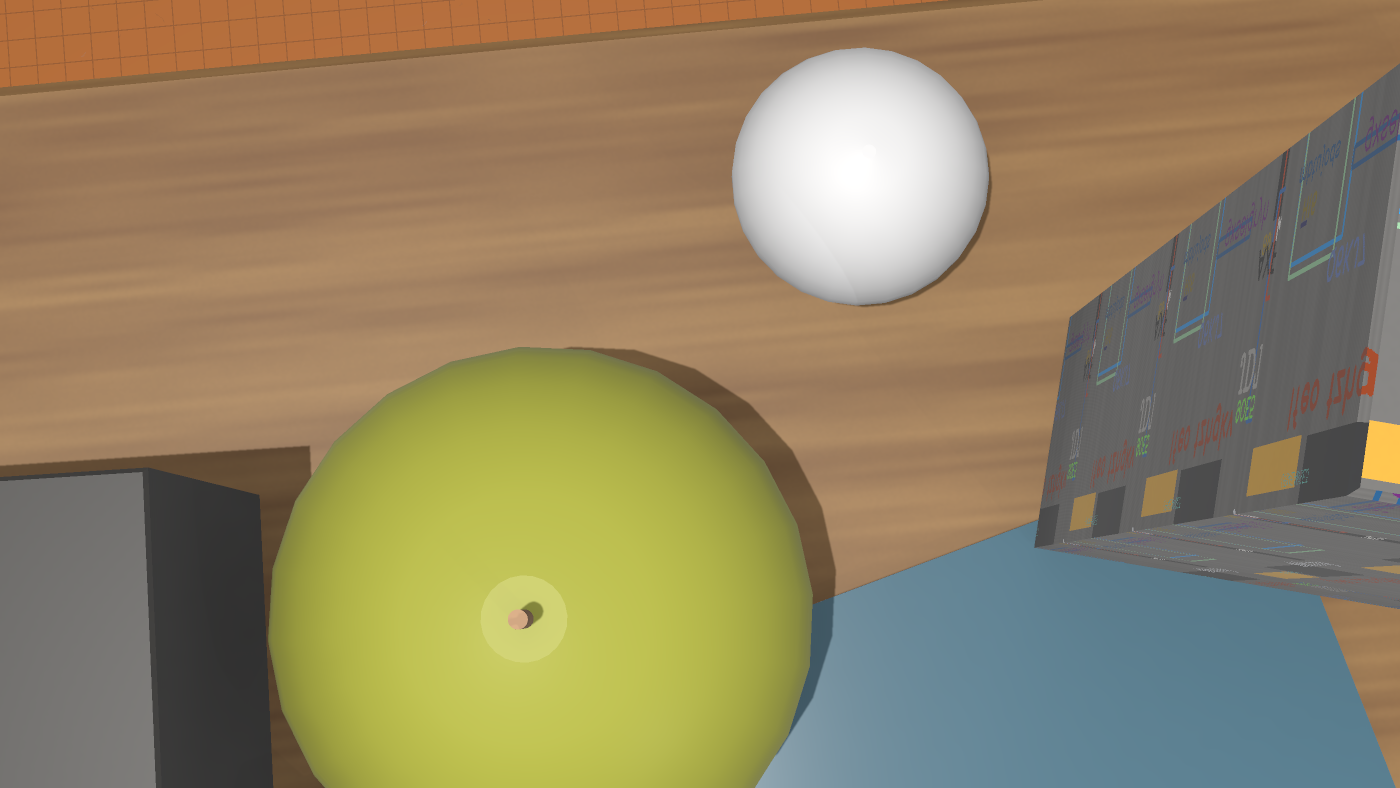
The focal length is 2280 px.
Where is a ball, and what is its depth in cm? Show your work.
Location: (860, 176)
Opposite edges: (768, 266), (950, 85)
Span in pixels = √((950 - 768)² + (266 - 85)²) = 257 px
Actual span ≈ 3.9 cm
Depth = focal length · actual span / span in pixels = 2280 · 3.9 / 257 = 34.6 cm
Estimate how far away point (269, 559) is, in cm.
36.9
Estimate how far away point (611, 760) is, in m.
0.298
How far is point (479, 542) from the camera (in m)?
0.297
